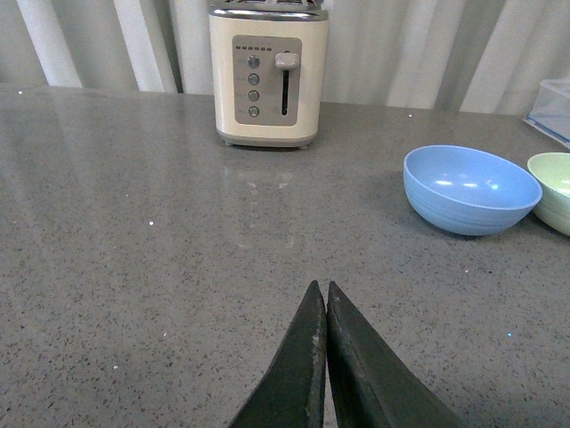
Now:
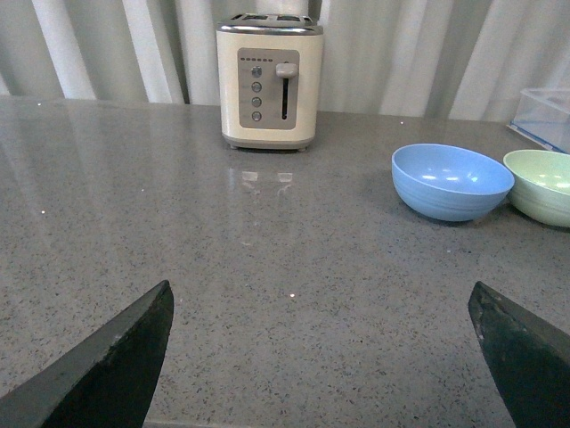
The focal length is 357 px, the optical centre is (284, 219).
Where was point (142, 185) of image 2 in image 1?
[127, 188]
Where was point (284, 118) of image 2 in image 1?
[284, 113]
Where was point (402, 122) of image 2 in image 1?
[410, 115]
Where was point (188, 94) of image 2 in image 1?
[181, 82]
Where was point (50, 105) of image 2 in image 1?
[32, 94]
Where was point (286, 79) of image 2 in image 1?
[286, 71]
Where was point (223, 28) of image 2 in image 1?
[216, 12]
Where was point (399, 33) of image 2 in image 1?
[410, 18]
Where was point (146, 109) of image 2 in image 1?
[135, 99]
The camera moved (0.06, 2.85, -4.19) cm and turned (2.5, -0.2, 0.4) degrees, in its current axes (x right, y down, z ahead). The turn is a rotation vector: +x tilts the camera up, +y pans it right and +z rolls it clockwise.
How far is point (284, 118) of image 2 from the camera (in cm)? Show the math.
Match in image 1: (284, 113)
Lens distortion: small
With the camera's turn undone = (284, 113) rotated by (-2.5, 0.2, -0.4) degrees = (285, 130)
Shift in y = 130 - 118 = 12 px
Pixels from centre = 130 - 219 = -89 px
Depth = (focal length * move down - pixels from centre * move ahead) / shift = (357 * 2.85 - (-89) * (-4.19)) / 12 = (1017.45 - 372.91) / 12 = 644.54 / 12 = 53.7 cm
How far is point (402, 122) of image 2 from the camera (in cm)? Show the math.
Match in image 1: (410, 115)
Lens distortion: small
With the camera's turn undone = (410, 115) rotated by (-2.5, 0.2, -0.4) degrees = (409, 131)
Shift in y = 131 - 122 = 9 px, too small to triangulate
Estimated depth: about 76.0 cm
